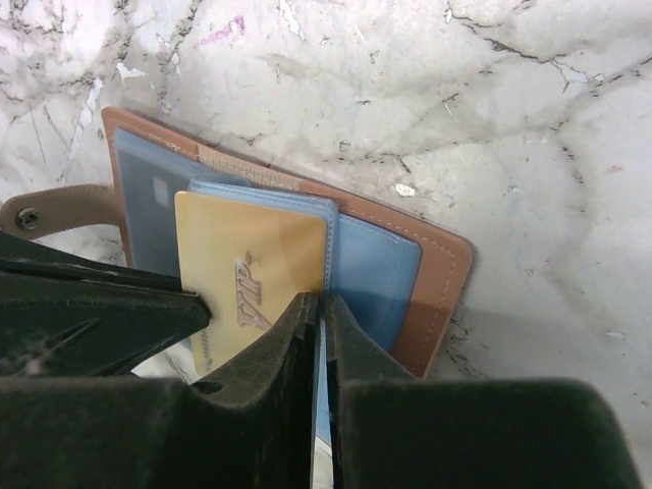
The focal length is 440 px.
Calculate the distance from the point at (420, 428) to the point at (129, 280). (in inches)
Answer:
5.9
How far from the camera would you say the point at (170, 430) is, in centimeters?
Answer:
3.6
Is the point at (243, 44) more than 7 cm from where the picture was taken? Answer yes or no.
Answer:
yes
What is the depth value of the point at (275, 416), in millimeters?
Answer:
66
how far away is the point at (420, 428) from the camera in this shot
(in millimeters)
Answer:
31
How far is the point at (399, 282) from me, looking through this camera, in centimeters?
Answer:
13.4
